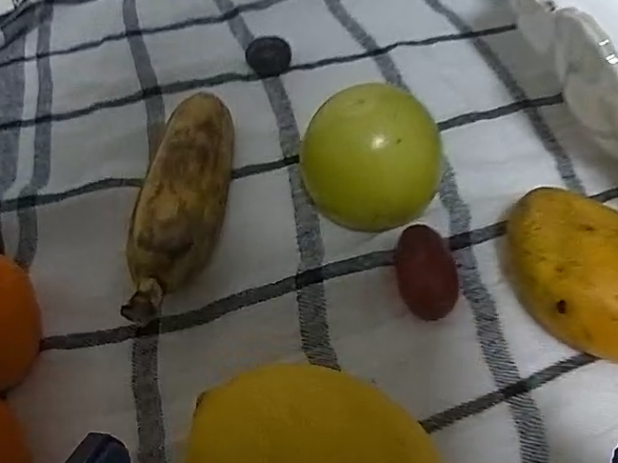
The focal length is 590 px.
Input: Is a right pan the correct fix for the mango being off-centre?
Output: Yes.
Input: When the mango is dragged toward the photo's centre, which side of it trails, left or right?
Output: Right.
Input: For someone facing the camera, would it be right to tell them the red grape near (427, 271) is on their right compared to the dark berry?
Output: No.
Input: To slide the spotted banana until it touches the red grape near (427, 271), which way, left or right, must the spotted banana be pushed as seen in the image?
Output: Right.
Input: For someone facing the camera, would it be right to tell them the dark berry is on their left compared to the green apple?
Output: No.
Input: A lid slides in horizontally and hides the green apple only after hiding the spotted banana. From which side of the image does it enter: left or right?
Output: Left.
